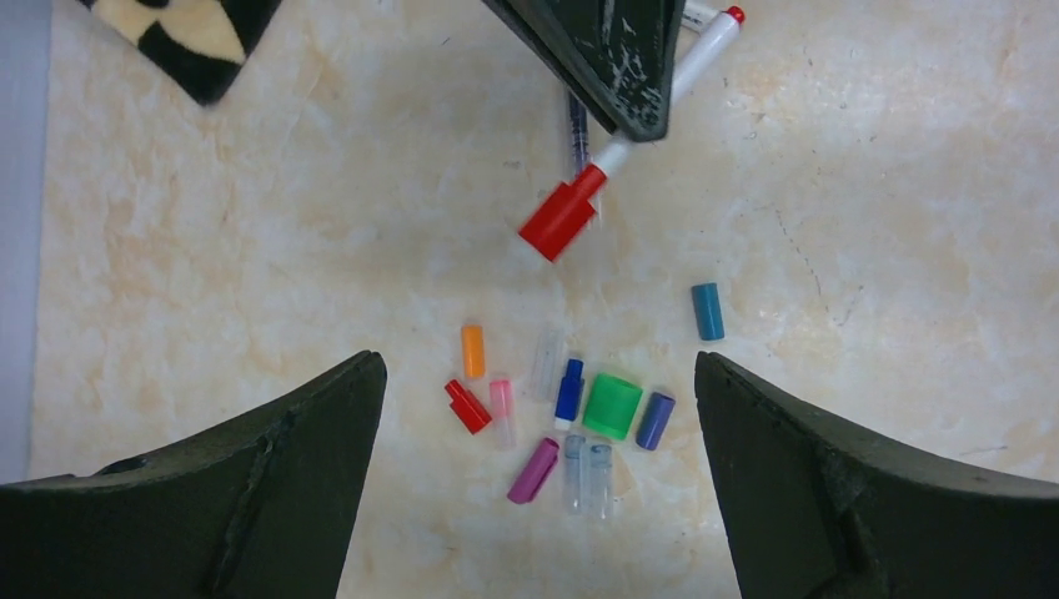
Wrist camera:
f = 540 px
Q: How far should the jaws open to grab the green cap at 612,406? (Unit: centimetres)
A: Approx. 2.8 centimetres.
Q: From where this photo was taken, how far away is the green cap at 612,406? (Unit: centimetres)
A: Approx. 29.3 centimetres.
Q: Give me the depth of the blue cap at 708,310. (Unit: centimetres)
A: Approx. 28.5 centimetres.
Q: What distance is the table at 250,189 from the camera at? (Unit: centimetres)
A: Approx. 37.1 centimetres.
